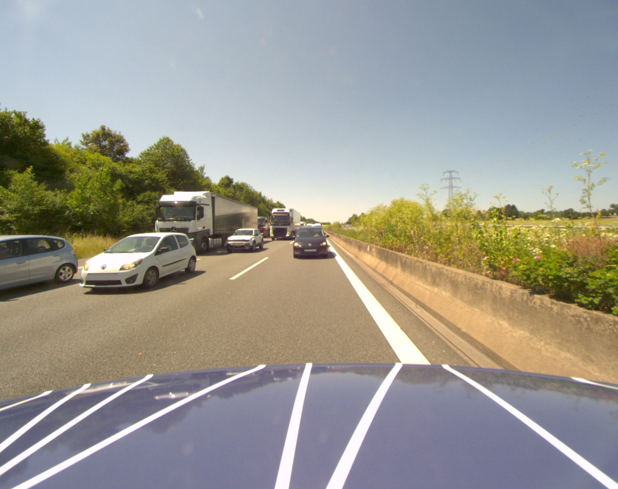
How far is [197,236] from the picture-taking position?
622 inches

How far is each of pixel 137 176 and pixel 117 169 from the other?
2153mm

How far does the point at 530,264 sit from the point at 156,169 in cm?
4426

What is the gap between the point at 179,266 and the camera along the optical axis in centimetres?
867

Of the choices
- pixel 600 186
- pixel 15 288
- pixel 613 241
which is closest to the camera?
pixel 600 186

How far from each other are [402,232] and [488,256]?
3946 mm

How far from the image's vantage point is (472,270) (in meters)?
4.59

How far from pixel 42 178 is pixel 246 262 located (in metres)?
22.1

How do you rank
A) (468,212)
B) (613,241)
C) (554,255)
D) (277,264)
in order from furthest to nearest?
(277,264), (468,212), (613,241), (554,255)

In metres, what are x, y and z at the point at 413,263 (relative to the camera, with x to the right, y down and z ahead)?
(2.50, 0.45, 6.39)

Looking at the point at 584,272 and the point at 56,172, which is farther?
the point at 56,172

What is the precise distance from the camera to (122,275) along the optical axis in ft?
21.8

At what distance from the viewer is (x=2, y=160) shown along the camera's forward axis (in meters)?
19.7

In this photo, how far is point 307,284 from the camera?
7.85 m

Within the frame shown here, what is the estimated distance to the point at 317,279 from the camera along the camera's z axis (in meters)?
8.62

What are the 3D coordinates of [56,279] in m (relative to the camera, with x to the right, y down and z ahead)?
(-7.36, 1.00, 7.81)

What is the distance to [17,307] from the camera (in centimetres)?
622

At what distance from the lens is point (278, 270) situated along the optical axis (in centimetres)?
1049

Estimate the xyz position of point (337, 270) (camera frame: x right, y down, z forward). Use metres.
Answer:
(1.06, 0.97, 10.04)

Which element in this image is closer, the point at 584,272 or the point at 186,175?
the point at 584,272

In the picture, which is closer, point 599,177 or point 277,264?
point 599,177

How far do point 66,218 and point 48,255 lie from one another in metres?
16.3

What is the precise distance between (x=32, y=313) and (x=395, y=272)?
8352 mm
